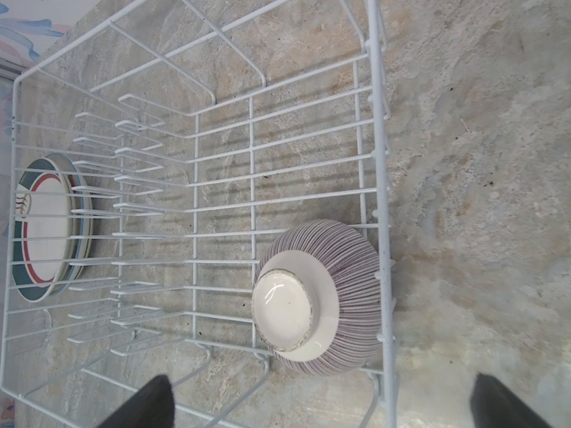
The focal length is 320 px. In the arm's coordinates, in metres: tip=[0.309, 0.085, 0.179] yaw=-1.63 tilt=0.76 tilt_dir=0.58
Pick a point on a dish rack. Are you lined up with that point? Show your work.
Dish rack: pixel (207, 175)
Going straight down, the gripper lands at: (377, 348)
Offset right in the picture ≈ -0.243 m
Offset up in the picture ≈ 0.125 m
Picture right, in the arm's axes = (cos(yaw), sin(yaw)) = (cos(-1.63), sin(-1.63)) = (-0.059, -0.998)
Picture up, in the arm's axes = (-sin(yaw), cos(yaw)) = (0.998, -0.059)
Move = offset right × picture right + offset up × picture up = -0.243 × (-0.059, -0.998) + 0.125 × (0.998, -0.059) = (0.139, 0.235) m
New position = tip + move = (0.309, 0.085) + (0.139, 0.235) = (0.448, 0.320) m
Distance to move = √(0.139² + 0.235²) = 0.273 m
Lined up (within 0.02 m)? 0.273 ≥ 0.02, so no
